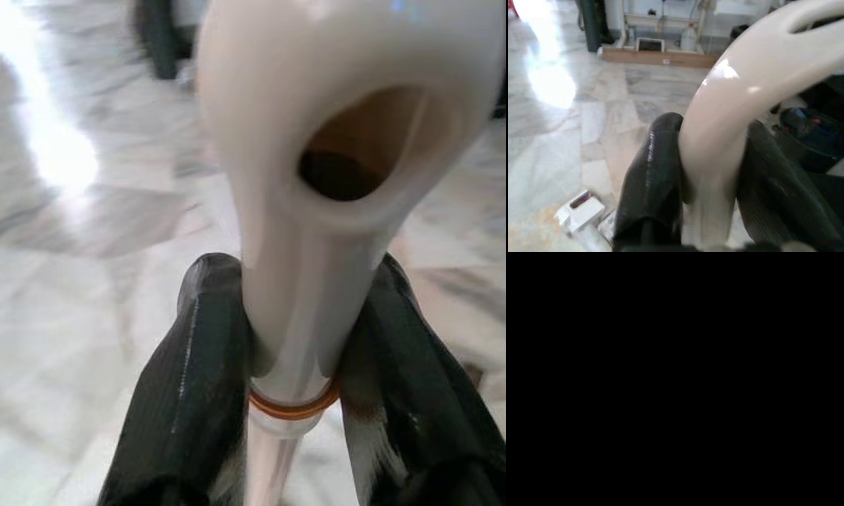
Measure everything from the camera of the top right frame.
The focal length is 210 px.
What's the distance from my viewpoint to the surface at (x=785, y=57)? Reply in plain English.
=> Relative to the camera, the surface at (x=785, y=57) sits at a depth of 7.3 cm.
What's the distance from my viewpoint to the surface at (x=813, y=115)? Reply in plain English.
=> Relative to the camera, the surface at (x=813, y=115) sits at a depth of 92.4 cm.
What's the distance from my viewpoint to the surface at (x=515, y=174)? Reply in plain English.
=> Relative to the camera, the surface at (x=515, y=174) sits at a depth of 85.8 cm.
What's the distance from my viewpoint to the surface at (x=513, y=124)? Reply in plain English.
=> Relative to the camera, the surface at (x=513, y=124) sits at a depth of 105.8 cm.
